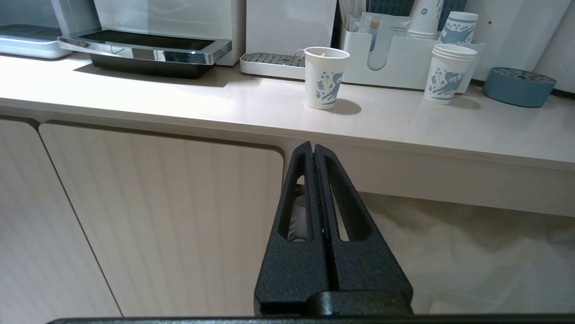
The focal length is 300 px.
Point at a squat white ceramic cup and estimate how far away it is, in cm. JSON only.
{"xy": [326, 59], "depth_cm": 45.5}
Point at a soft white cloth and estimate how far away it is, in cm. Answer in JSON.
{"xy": [486, 258], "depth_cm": 69.3}
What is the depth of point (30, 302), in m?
0.82
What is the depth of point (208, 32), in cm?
63.2
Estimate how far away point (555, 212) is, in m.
0.49
